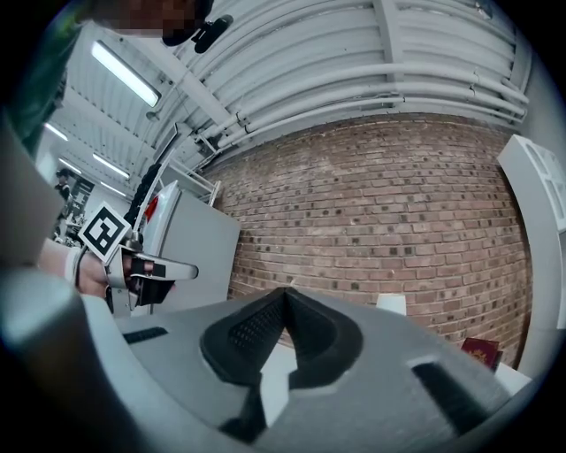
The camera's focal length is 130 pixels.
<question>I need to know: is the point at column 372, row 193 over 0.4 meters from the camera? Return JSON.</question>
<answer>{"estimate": true}</answer>
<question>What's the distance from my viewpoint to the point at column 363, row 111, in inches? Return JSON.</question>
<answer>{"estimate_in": 38.2}</answer>
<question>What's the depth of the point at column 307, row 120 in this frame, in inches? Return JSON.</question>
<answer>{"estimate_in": 47.0}</answer>
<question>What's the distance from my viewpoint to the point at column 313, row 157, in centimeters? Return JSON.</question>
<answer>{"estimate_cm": 101.9}</answer>
